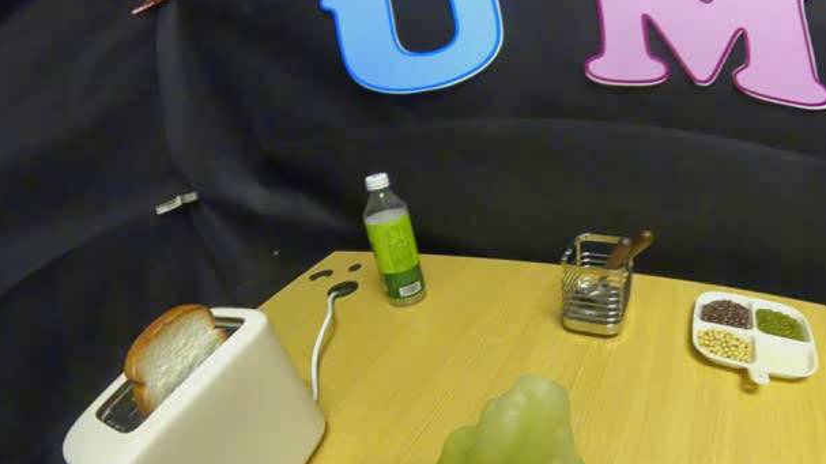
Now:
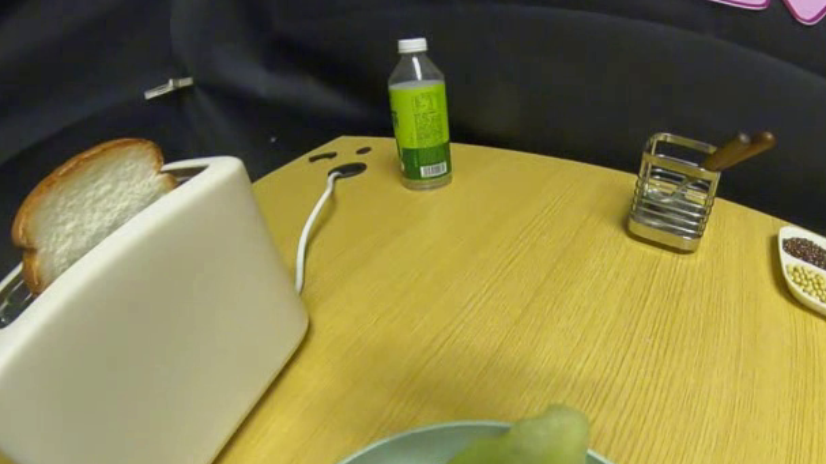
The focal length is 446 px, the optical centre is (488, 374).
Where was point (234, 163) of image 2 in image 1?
[262, 317]
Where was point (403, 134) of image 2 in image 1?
[381, 260]
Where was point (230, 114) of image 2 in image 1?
[235, 229]
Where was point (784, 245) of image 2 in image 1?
[700, 312]
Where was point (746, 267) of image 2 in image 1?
[663, 339]
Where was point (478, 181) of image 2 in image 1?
[445, 295]
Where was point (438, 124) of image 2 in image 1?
[408, 250]
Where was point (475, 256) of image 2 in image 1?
[445, 361]
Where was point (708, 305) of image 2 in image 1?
[626, 378]
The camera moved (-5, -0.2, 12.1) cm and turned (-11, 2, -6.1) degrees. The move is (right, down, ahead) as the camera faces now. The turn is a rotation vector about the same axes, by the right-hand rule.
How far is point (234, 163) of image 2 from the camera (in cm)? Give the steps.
In image 1: (262, 317)
Lens distortion: too large to triangulate
Depth by eye ~ 18.7 cm
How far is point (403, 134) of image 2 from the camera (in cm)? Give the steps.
In image 1: (381, 260)
Lens distortion: too large to triangulate
Depth by eye ~ 41.8 cm
